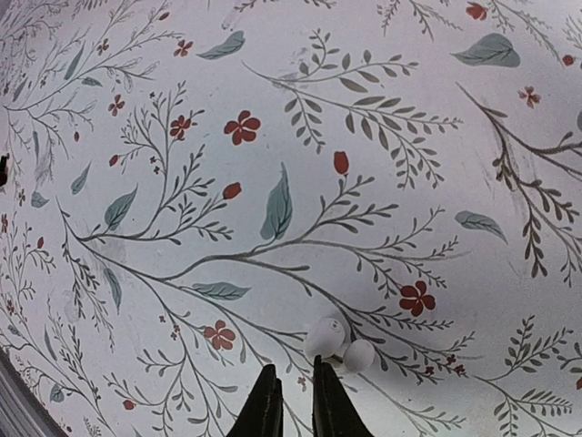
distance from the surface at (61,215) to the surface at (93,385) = 12cm
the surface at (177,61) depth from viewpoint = 15cm
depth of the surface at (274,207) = 13cm
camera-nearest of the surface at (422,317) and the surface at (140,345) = the surface at (422,317)
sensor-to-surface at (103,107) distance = 17cm
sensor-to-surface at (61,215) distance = 17cm
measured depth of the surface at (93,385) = 16cm
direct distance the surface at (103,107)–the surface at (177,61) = 6cm
